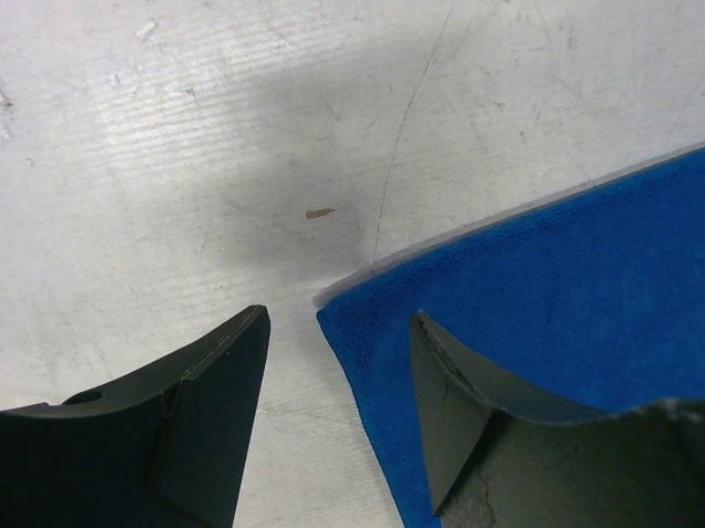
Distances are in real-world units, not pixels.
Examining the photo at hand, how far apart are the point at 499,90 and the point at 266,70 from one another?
97 mm

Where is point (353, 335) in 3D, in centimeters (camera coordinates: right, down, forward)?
(0.0, 3.5, 21.2)

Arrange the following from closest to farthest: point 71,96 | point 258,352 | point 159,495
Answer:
point 159,495 < point 258,352 < point 71,96

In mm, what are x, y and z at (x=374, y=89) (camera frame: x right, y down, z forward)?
(9, -71, 178)

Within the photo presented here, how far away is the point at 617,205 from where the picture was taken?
0.206 meters

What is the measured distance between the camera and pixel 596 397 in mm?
241

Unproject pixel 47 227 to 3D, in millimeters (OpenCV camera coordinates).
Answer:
(-126, -15, 177)

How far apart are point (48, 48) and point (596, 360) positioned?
285 millimetres

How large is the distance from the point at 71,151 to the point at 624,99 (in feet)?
0.773

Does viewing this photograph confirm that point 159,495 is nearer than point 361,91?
Yes

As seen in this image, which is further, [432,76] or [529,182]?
[529,182]

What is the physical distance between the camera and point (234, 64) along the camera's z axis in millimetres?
168

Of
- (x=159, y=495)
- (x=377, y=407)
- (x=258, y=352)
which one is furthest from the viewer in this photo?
(x=377, y=407)

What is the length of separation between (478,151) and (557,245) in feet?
0.197

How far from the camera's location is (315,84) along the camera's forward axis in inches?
6.86

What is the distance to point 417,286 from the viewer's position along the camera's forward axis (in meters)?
0.208

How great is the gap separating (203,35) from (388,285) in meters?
0.128

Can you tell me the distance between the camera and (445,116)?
0.186m

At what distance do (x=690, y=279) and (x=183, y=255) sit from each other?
0.252 m

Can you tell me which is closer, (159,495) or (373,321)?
(159,495)

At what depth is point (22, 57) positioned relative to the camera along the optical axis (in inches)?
6.18

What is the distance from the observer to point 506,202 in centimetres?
20.3

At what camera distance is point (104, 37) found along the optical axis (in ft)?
0.520
